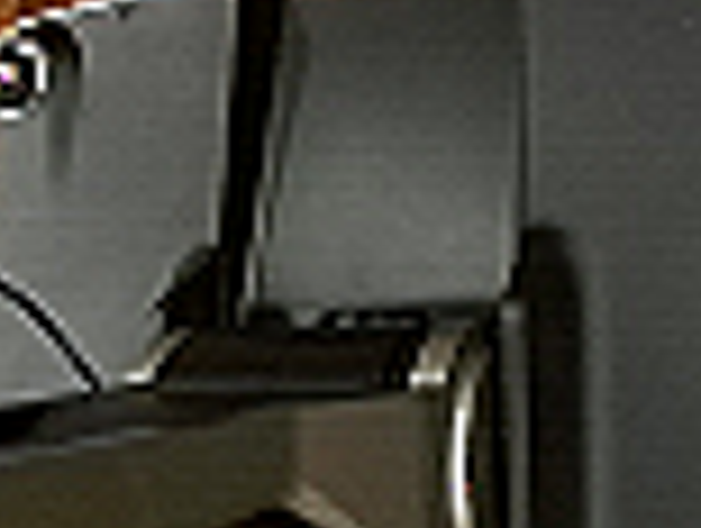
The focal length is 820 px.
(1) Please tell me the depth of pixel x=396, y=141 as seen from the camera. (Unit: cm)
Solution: Around 50.7 cm.
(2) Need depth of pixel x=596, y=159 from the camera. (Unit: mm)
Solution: Maybe 416 mm.
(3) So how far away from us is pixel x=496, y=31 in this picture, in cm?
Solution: It's 49.5 cm away.
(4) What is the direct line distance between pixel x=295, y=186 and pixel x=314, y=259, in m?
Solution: They're about 0.051 m apart.
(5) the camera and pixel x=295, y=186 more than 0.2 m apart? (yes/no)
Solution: yes
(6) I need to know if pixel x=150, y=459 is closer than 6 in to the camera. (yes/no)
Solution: no
